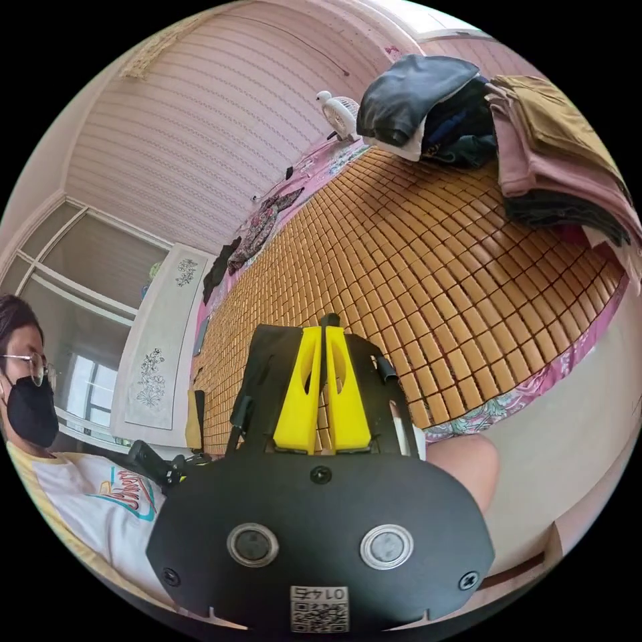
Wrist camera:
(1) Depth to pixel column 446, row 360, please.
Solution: 21.2 centimeters.
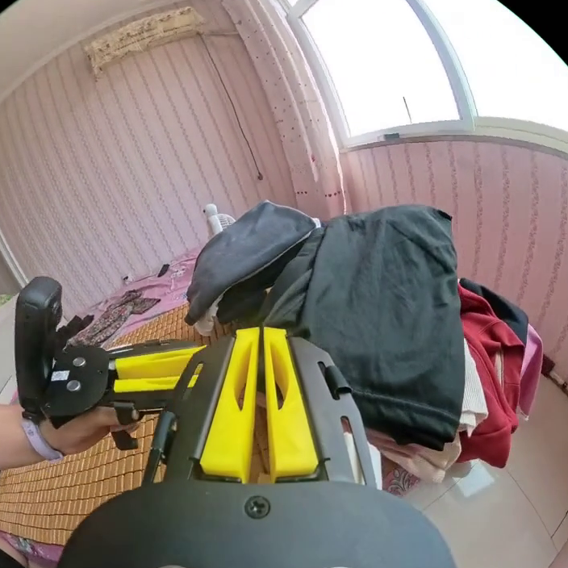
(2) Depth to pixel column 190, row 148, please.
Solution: 160.8 centimeters.
